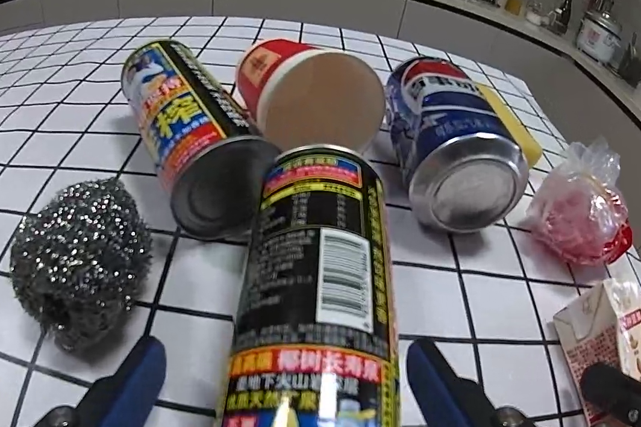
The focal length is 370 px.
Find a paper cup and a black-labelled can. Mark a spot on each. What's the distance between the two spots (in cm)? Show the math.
Paper cup: pixel (311, 99), depth ≈ 17.2 cm
Black-labelled can: pixel (314, 345), depth ≈ 8.5 cm
Difference across the image ≈ 9.6 cm
Depth difference = 17.2 - 8.5 = 8.7 cm
Straight-line distance = √(difference across the image² + depth difference²) = √(9.6² + 8.7²) = 13.0 cm
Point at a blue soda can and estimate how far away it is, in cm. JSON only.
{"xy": [456, 147], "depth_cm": 14.4}
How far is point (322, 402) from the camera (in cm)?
7.7
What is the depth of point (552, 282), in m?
0.173
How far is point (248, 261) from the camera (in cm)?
11.7
